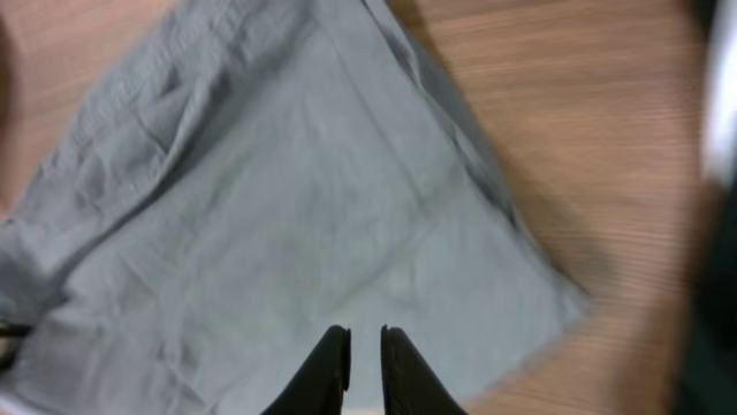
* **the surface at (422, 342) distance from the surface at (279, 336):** 10.3 centimetres
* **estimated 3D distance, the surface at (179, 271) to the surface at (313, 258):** 12.3 centimetres
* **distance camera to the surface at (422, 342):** 23.1 centimetres
